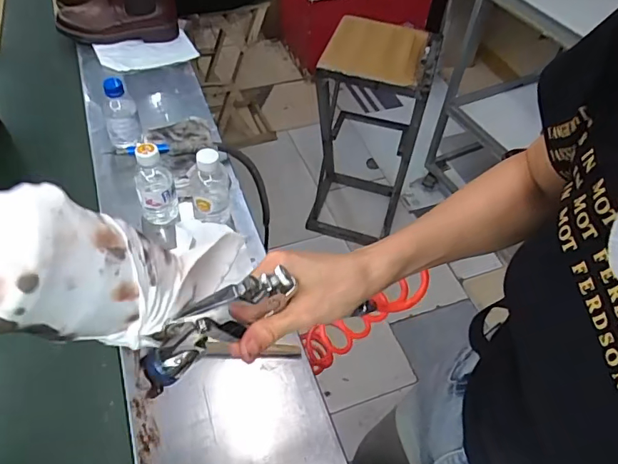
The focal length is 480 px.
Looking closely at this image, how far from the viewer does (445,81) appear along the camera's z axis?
8.450 feet

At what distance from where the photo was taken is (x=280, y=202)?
2307 millimetres

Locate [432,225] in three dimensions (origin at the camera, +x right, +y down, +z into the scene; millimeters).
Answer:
(104, -5, 401)

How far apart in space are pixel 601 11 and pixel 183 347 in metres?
1.933

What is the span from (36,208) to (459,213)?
31.5cm

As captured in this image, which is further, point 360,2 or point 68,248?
point 360,2

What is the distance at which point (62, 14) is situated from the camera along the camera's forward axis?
3.684 ft

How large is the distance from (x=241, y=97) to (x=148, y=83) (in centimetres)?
143.1

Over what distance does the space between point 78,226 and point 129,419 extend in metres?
0.387

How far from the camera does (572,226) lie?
0.883 ft

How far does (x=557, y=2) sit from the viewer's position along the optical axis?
158.8 cm

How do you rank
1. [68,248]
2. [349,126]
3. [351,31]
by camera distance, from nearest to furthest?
[68,248] < [351,31] < [349,126]

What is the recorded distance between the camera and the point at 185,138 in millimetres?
879

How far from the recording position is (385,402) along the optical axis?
142.5 cm

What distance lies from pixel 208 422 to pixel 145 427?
7.3 centimetres

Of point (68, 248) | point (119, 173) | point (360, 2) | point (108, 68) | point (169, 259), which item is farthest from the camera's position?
point (360, 2)

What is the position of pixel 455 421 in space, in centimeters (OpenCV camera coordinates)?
(13.8, 17.8, 44.9)

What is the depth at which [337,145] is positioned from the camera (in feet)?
6.682

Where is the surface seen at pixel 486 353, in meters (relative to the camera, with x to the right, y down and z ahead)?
(0.162, 0.111, 0.437)

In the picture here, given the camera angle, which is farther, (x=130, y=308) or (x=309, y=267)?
(x=309, y=267)

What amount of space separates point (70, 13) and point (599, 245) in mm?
1224

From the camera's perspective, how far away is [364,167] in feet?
6.937

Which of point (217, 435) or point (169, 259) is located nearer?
point (169, 259)
